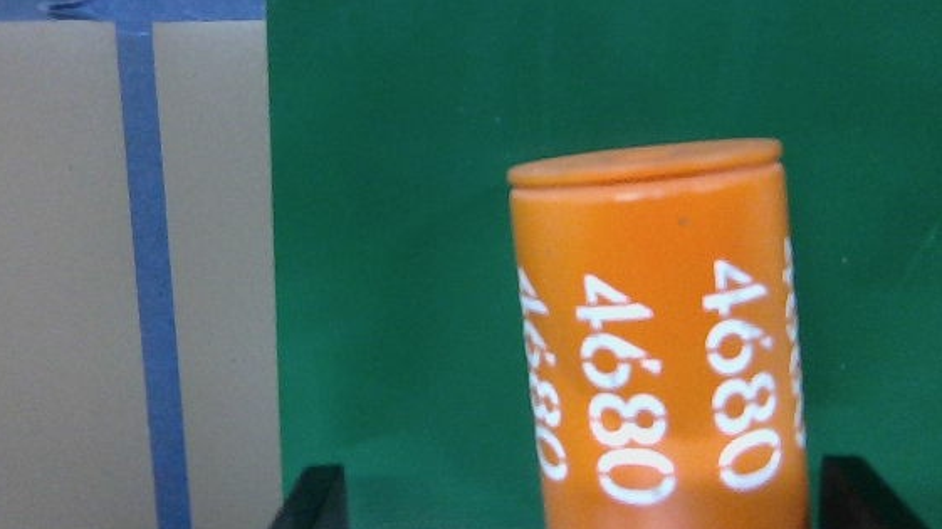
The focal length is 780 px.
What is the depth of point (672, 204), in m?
0.119
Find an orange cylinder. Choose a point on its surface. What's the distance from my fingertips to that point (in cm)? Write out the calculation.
Where the fingertips would meet: at (577, 479), depth ≈ 16.0 cm
Orange cylinder: at (657, 264), depth ≈ 12.0 cm
Forward = object depth - fingertip depth = 12.0 - 16.0 = -4.0 cm
Right of the fingertips ≈ 0.9 cm
Down from the fingertips ≈ -4.7 cm
Distance = √(forward² + right² + down²) = √((-4.0)² + 0.9² + (-4.7)²) = 6.2 cm
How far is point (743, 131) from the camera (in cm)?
15.0
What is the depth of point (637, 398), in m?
0.118
